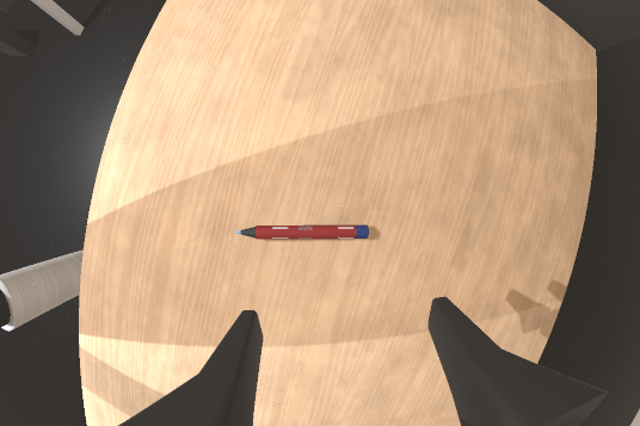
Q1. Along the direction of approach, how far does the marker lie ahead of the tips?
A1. 8.3 inches

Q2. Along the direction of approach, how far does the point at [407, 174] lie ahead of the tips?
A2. 10.1 inches

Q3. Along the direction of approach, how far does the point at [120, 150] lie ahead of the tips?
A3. 9.4 inches

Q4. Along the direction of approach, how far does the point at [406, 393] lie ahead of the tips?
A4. 6.0 inches

